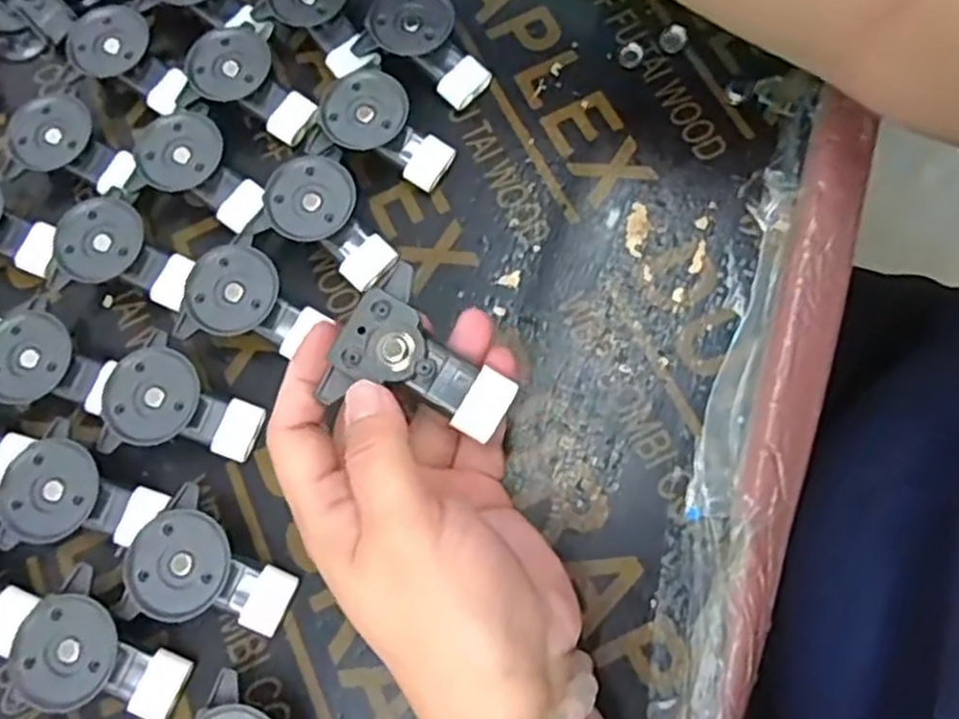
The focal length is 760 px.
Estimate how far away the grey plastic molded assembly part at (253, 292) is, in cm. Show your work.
Endpoints: (197, 260), (295, 351)
Actual span ≈ 6.4 cm
Apparent span = √((295 - 197)² + (351 - 260)²) = 134 px
Distance = focal length × actual span / apparent span = 760 × 6.4 / 134 = 36.3 cm
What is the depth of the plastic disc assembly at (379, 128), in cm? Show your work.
Endpoints: (325, 91), (454, 159)
Actual span ≈ 7.3 cm
Apparent span = √((454 - 325)² + (159 - 91)²) = 146 px
Distance = focal length × actual span / apparent span = 760 × 7.3 / 146 = 38.0 cm
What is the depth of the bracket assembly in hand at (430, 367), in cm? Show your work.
Endpoints: (334, 343), (518, 390)
Actual span ≈ 7.0 cm
Apparent span = √((518 - 334)² + (390 - 343)²) = 190 px
Distance = focal length × actual span / apparent span = 760 × 7.0 / 190 = 28.0 cm
